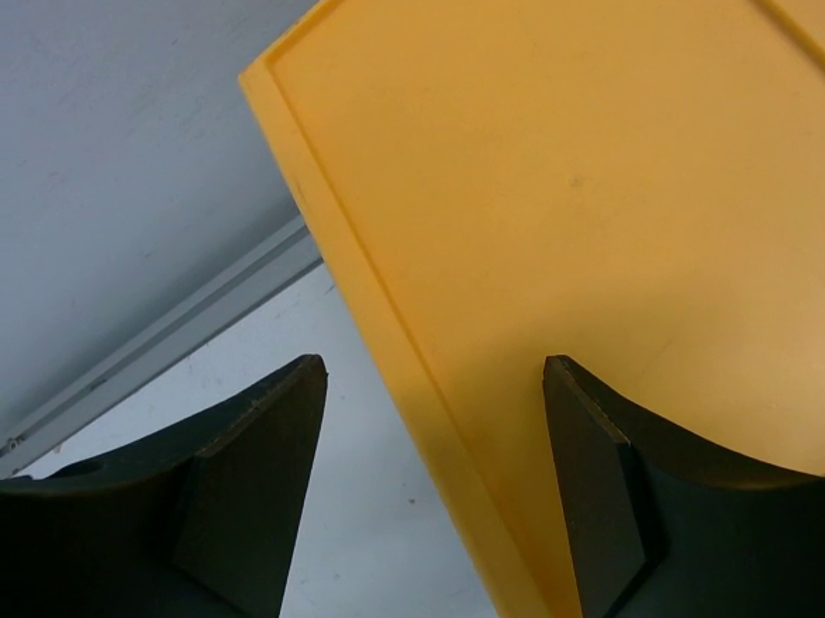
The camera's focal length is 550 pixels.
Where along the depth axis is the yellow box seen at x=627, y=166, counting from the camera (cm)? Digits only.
15.1
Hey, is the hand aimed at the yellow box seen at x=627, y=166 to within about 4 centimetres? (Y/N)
N
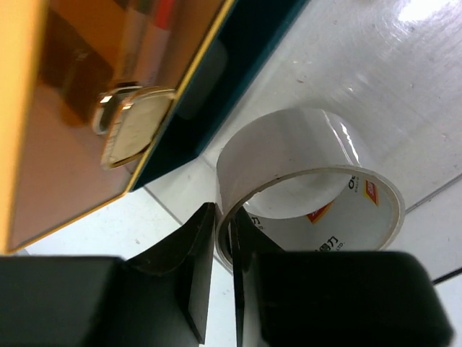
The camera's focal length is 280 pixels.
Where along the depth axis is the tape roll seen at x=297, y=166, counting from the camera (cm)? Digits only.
10.9
